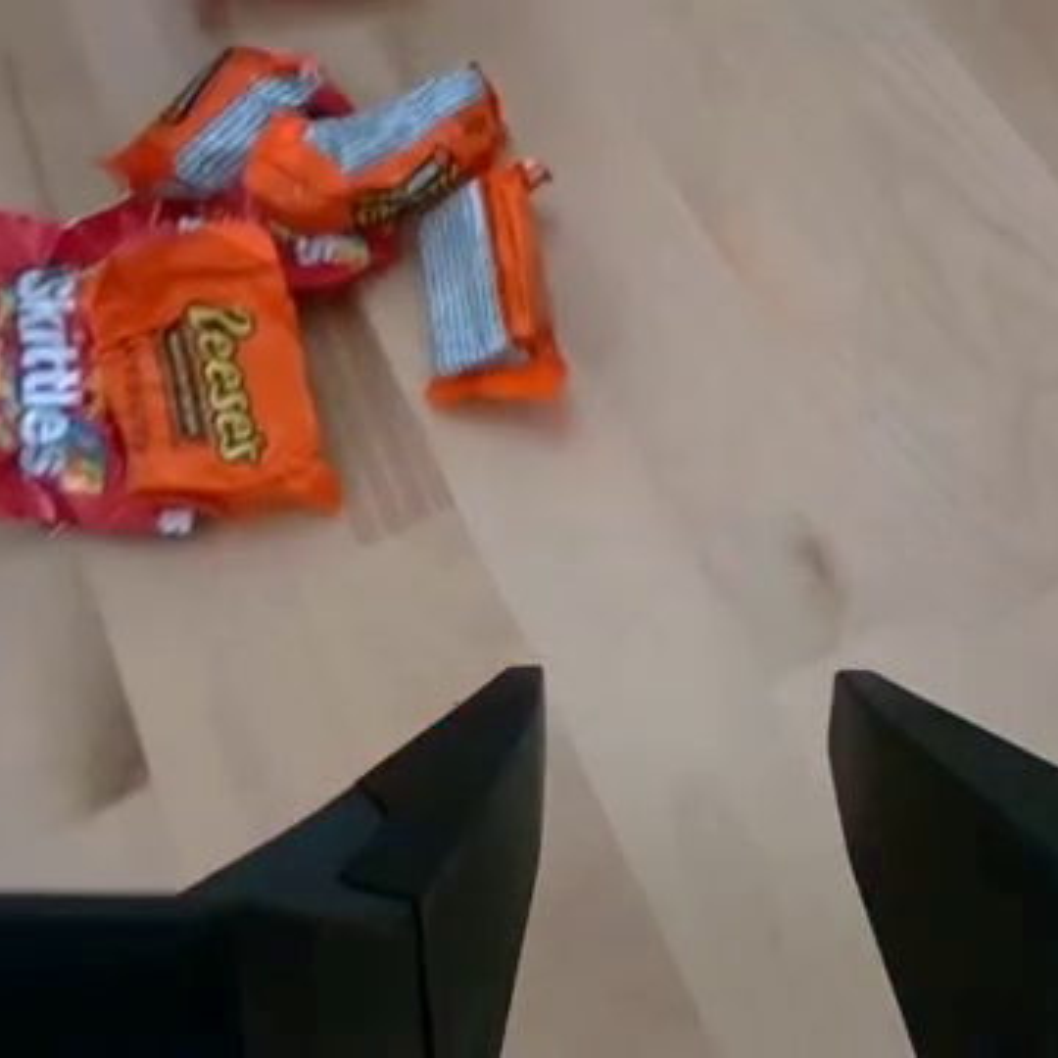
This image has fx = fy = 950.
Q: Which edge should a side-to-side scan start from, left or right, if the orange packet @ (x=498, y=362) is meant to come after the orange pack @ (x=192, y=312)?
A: Left
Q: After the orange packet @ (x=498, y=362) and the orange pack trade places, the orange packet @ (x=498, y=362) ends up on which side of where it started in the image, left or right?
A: Left
